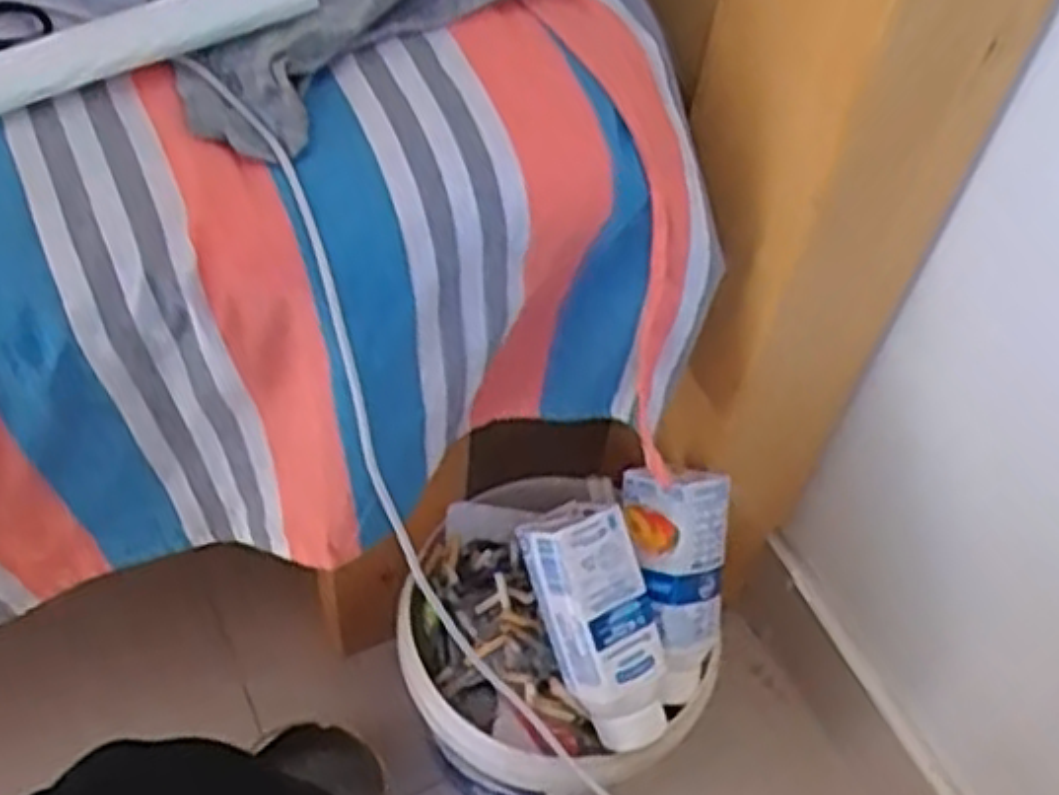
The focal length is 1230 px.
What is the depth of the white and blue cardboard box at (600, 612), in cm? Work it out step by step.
Opposite edges: (564, 506), (642, 749)
Actual span ≈ 14.8 cm
Apparent span = sqrt((642 - 564)^2 + (749 - 506)^2) = 255 px
Distance from the camera = focal length * actual span / apparent span = 1230 * 14.8 / 255 = 71.4 cm
